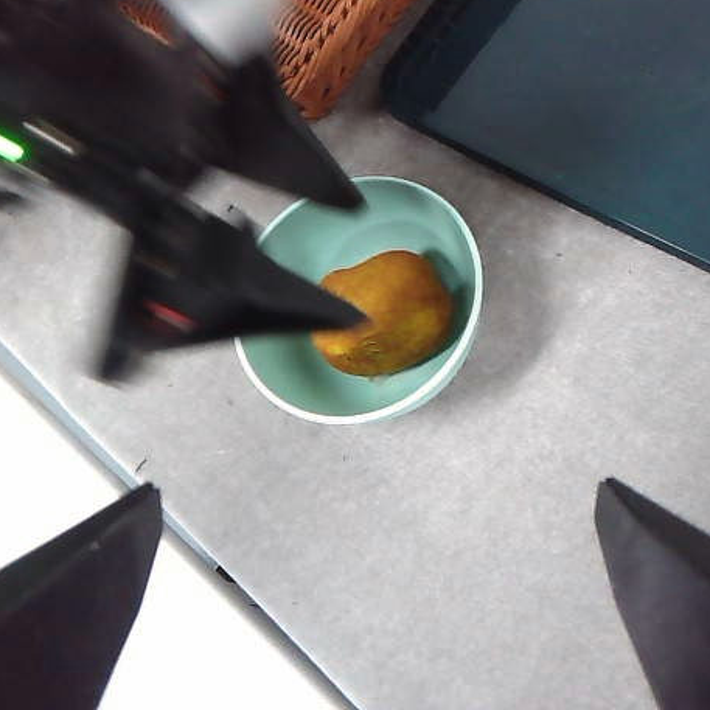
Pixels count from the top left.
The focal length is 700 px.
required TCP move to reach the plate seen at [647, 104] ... 13.6 cm to the right, 5.2 cm up, 27.3 cm forward.
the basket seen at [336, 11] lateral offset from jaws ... 2.2 cm to the left.
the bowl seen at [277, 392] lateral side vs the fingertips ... Left.
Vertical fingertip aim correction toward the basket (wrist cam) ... Up.
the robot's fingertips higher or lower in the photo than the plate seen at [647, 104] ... Lower.
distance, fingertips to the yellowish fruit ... 20.0 cm.
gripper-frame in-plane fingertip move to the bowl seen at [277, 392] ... 4.8 cm to the left, 7.0 cm down.
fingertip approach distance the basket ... 29.6 cm.
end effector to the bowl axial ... 18.8 cm.
